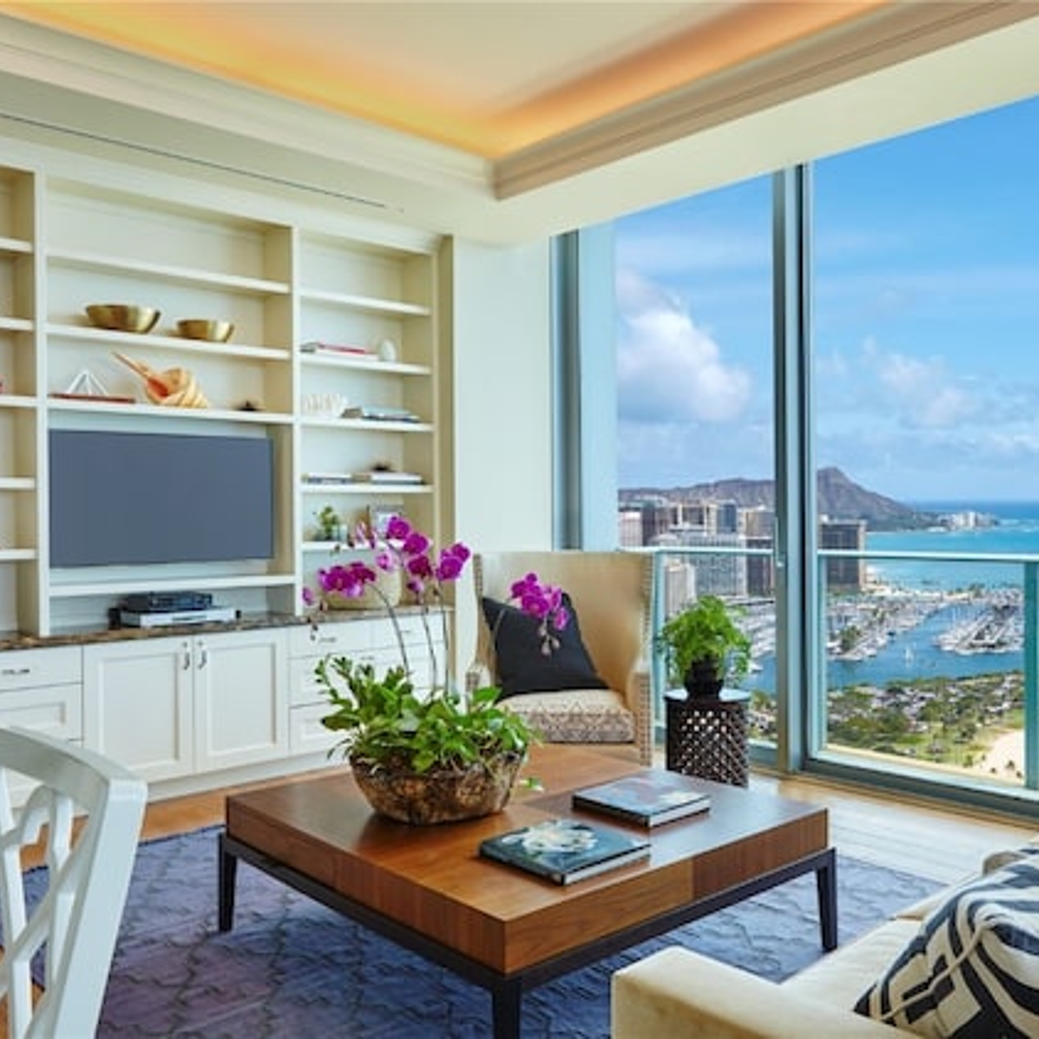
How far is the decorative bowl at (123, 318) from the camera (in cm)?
448.4
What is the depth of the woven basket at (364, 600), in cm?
510.2
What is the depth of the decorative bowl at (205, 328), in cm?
472.3
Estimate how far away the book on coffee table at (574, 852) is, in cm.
236.9
